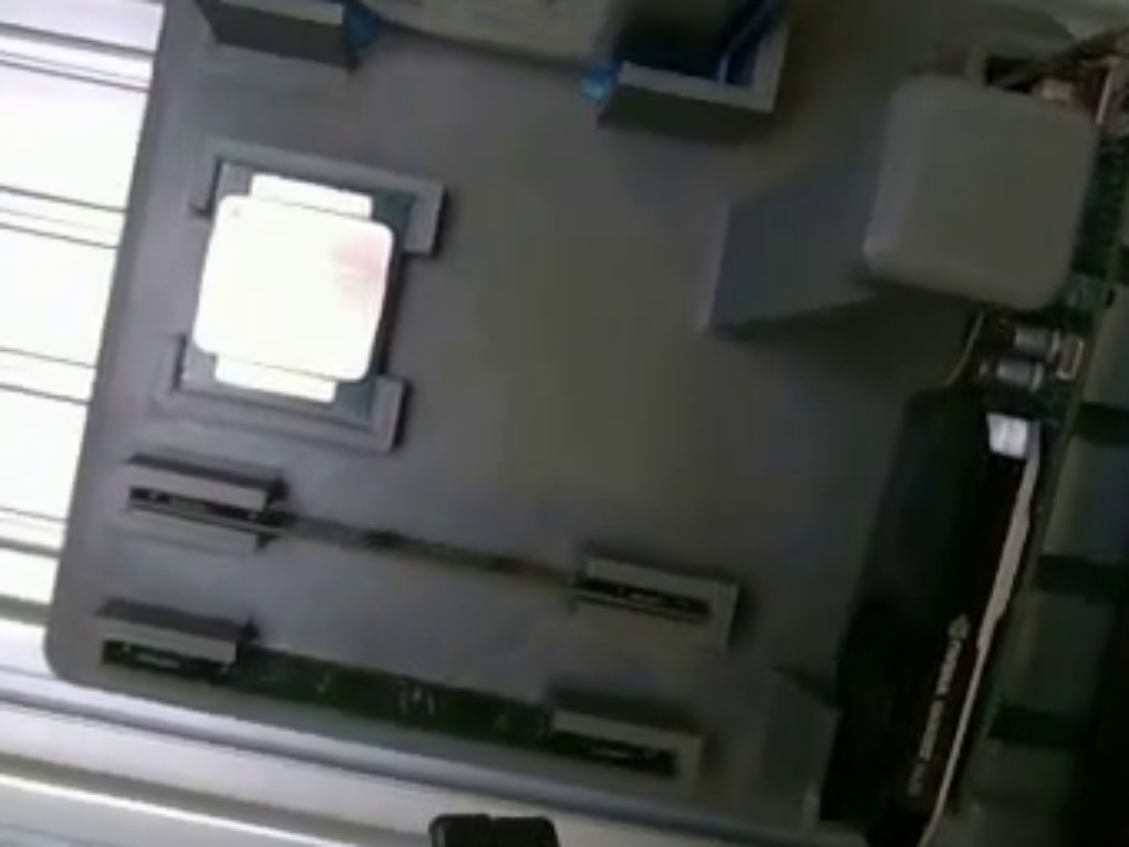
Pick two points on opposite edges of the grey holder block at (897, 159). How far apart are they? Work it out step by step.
Actual size ~ 2.8 cm
Opposite edges: (892, 90), (907, 289)
Size in the image = sqrt((907 - 892)**2 + (289 - 90)**2) = 200 px
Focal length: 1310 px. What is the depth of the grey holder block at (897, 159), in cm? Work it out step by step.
Depth = focal length * actual size / size in the image = 1310 * 2.8 / 200 = 18.3 cm
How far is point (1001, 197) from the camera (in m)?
0.178
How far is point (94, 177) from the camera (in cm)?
32.3
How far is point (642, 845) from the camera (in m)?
0.329
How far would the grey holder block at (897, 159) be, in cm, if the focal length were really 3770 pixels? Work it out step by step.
Depth = focal length * actual size / size in the image = 3770 * 2.8 / 200 = 52.8 cm
